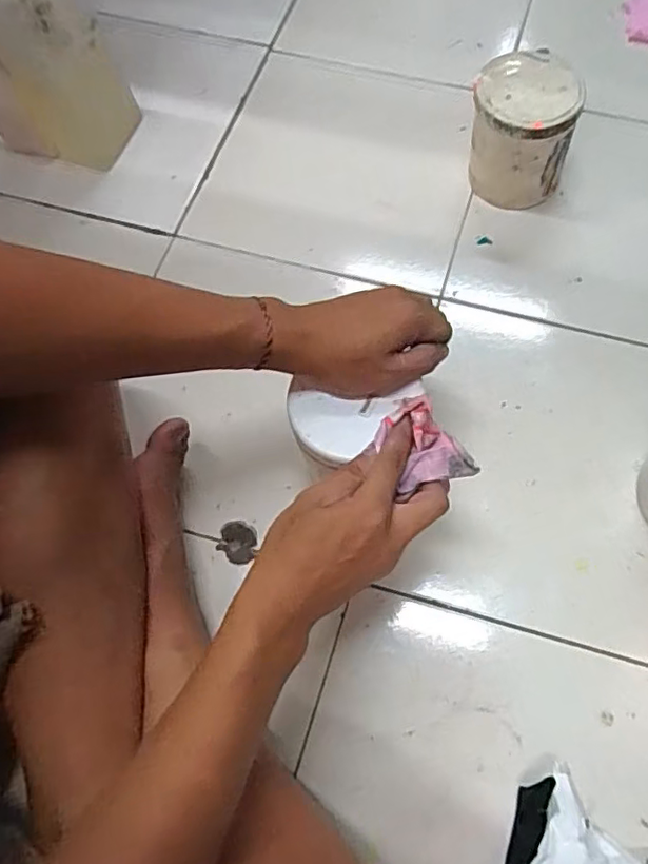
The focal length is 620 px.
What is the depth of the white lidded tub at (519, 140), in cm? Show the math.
Edges: (526, 50), (526, 209)
Actual span ≈ 16.8 cm
Apparent span = 209 - 50 = 159 px
Depth = focal length · actual span / apparent span = 620 · 16.8 / 159 = 65.5 cm
